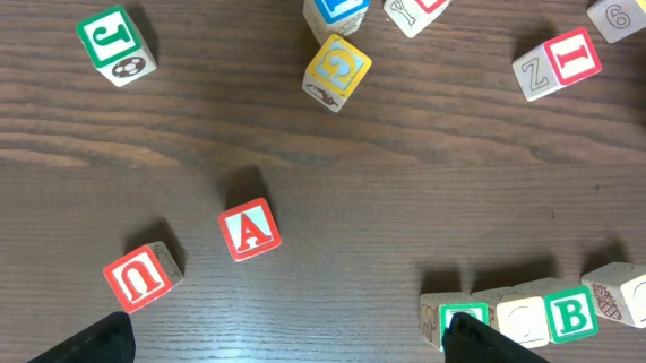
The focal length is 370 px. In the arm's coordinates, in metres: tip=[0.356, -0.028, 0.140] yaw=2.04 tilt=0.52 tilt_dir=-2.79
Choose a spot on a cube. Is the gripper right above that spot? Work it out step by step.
Cube: pixel (614, 283)
Where the gripper would land: (270, 268)
Error right in the picture: about 0.217 m
Error up in the picture: about -0.007 m
Picture right, in the arm's axes = (cos(yaw), sin(yaw)) = (cos(2.04), sin(2.04)) = (-0.452, 0.892)
Picture up, in the arm's axes = (-sin(yaw), cos(yaw)) = (-0.892, -0.452)
Move = error right * picture right + error up * picture up = 0.217 * (-0.452, 0.892) + (-0.007) * (-0.892, -0.452) = (-0.092, 0.197) m
New position = tip + move = (0.356, -0.028) + (-0.092, 0.197) = (0.264, 0.169) m
Length of the move = sqrt((-0.092)^2 + 0.197^2) = 0.217 m
Lined up (within 0.02 m)? 0.217 >= 0.02, so no
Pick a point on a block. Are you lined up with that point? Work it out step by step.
Block: pixel (109, 34)
Where the gripper would land: (270, 268)
Error right in the picture: about -0.096 m
Error up in the picture: about 0.140 m
Picture right, in the arm's axes = (cos(yaw), sin(yaw)) = (cos(2.04), sin(2.04)) = (-0.452, 0.892)
Picture up, in the arm's axes = (-sin(yaw), cos(yaw)) = (-0.892, -0.452)
Move = error right * picture right + error up * picture up = -0.096 * (-0.452, 0.892) + 0.140 * (-0.892, -0.452) = (-0.081, -0.149) m
New position = tip + move = (0.356, -0.028) + (-0.081, -0.149) = (0.275, -0.177) m
Length of the move = sqrt((-0.081)^2 + (-0.149)^2) = 0.170 m
Lined up (within 0.02 m)? 0.170 >= 0.02, so no
